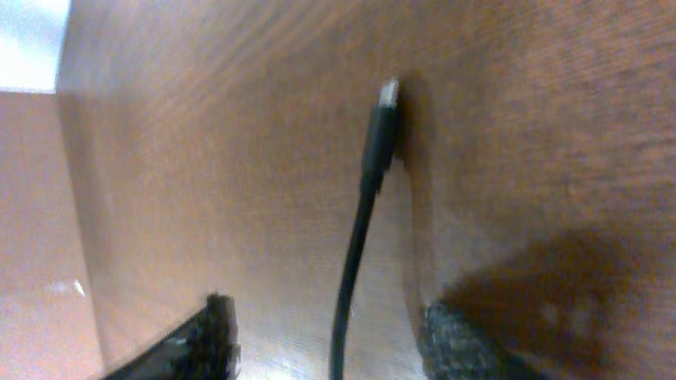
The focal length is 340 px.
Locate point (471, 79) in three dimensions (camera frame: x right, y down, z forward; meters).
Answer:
(0.034, -0.027, 0.085)

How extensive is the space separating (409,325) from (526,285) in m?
0.041

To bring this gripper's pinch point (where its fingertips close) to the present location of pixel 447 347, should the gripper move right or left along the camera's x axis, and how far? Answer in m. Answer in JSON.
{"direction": "right", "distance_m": 0.027}

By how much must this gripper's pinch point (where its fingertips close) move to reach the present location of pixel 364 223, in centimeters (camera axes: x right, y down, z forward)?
(0.9, -2.5, 0.5)

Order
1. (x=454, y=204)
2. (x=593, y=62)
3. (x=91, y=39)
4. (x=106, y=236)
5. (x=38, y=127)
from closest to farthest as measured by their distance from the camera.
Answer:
(x=593, y=62) → (x=454, y=204) → (x=91, y=39) → (x=106, y=236) → (x=38, y=127)

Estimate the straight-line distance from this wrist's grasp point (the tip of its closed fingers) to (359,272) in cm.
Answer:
2.9

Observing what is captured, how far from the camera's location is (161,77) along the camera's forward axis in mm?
246

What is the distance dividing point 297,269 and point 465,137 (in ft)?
0.305

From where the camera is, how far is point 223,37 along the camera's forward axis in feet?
0.568

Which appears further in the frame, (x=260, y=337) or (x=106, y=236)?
(x=106, y=236)

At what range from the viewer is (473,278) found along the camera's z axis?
0.297ft

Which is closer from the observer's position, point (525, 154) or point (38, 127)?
point (525, 154)

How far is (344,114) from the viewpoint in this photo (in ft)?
0.386

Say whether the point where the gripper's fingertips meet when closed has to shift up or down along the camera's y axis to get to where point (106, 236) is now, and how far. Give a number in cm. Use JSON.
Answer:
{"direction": "down", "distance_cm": 3.6}

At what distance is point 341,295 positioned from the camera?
102 millimetres

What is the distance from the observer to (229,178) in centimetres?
18.6

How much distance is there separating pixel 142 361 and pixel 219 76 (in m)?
0.154

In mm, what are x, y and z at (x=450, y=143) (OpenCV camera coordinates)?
(31, -12, 91)

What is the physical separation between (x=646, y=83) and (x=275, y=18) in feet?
0.405

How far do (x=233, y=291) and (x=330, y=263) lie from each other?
0.093 meters

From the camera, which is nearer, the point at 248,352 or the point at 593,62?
the point at 593,62

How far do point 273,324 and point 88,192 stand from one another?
564 mm

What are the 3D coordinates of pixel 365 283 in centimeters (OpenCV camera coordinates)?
(1.1, 3.3, 12.0)

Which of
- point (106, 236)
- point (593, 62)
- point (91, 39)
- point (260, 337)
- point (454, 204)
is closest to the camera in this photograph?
point (593, 62)

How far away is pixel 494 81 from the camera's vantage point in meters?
0.081

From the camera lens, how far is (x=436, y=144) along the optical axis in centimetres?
9.4

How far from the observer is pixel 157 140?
0.269 metres
